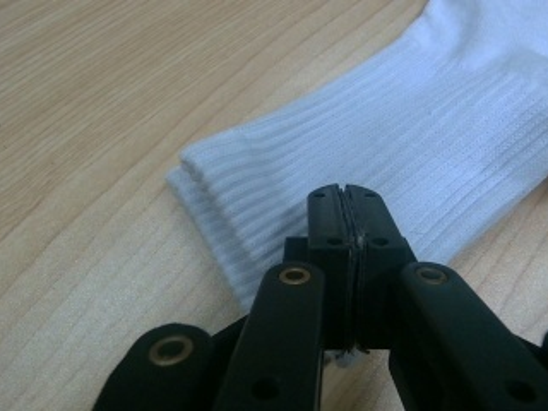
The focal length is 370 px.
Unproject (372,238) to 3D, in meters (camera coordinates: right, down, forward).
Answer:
(0.022, 0.007, 0.079)

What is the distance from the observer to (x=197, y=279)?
0.117m

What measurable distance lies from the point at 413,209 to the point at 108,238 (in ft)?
0.315

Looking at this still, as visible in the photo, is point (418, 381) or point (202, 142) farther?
point (202, 142)

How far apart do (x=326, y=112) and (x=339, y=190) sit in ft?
0.120

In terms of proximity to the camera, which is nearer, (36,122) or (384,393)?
(384,393)

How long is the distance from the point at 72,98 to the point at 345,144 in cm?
10.4

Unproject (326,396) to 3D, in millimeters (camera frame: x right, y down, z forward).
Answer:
(15, 54, 103)

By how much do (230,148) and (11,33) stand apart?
11.8 centimetres

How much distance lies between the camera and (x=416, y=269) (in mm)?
72

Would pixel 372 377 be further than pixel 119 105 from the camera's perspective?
No

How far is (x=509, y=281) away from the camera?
10.9 centimetres

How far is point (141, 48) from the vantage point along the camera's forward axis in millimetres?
153

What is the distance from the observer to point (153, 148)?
0.447 ft

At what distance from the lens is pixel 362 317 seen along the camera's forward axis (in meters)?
0.078

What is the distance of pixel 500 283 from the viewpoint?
109mm

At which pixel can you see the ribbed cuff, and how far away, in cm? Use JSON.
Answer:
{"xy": [226, 197], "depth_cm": 10.4}

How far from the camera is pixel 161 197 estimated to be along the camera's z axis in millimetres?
129
